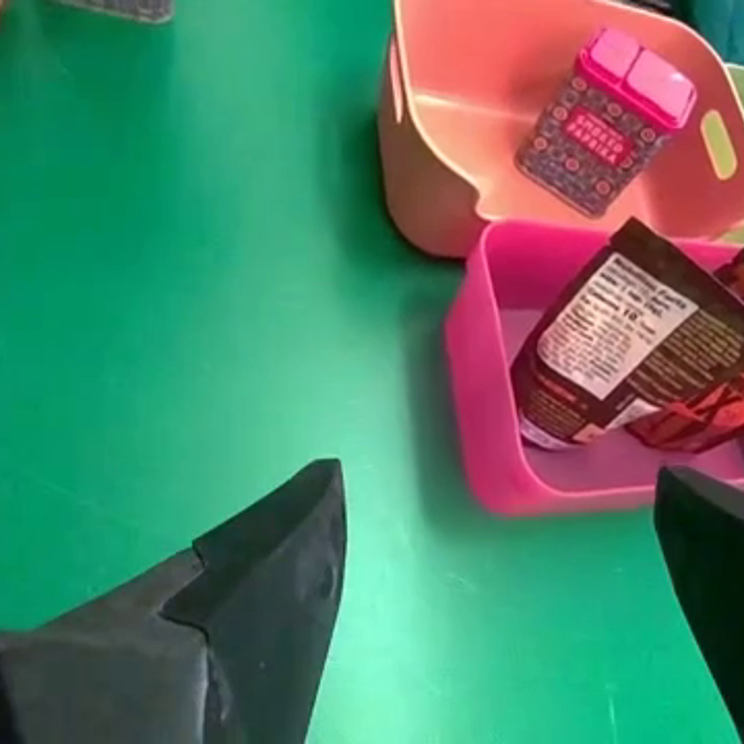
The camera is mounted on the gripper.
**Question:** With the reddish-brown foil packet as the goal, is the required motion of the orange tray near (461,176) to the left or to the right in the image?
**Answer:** right

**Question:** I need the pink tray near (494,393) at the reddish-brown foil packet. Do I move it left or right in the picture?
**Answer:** right

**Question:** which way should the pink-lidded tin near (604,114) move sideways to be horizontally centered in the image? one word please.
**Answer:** left

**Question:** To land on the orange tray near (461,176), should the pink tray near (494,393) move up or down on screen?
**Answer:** up

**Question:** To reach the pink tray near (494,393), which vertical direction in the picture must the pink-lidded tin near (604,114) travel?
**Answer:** down

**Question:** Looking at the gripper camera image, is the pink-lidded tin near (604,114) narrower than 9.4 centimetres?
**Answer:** yes

